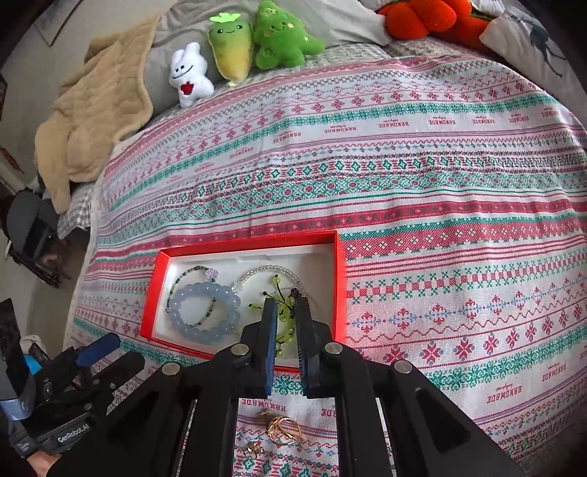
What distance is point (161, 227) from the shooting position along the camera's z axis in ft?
0.932

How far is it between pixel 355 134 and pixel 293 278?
20.1 centimetres

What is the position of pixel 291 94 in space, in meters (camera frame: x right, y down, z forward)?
(0.006, -0.236, 0.288)

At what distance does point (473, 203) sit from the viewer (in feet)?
0.525

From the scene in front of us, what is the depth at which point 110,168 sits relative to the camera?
0.467m

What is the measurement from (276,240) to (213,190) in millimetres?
154

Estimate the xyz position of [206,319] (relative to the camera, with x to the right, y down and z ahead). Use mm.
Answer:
(-70, 62, 180)

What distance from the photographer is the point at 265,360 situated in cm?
7.3

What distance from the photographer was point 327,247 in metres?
0.161

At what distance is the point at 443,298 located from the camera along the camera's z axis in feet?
0.486

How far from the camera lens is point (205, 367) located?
67 mm

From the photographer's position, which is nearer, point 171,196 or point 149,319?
point 149,319

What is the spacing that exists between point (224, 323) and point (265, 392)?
11.2cm

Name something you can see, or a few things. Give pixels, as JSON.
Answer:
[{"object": "green bracelet", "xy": [284, 315]}]

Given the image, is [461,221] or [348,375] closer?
[348,375]

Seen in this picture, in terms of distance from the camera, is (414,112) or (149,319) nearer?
(149,319)

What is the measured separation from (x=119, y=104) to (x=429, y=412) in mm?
973

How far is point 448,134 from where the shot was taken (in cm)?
20.4
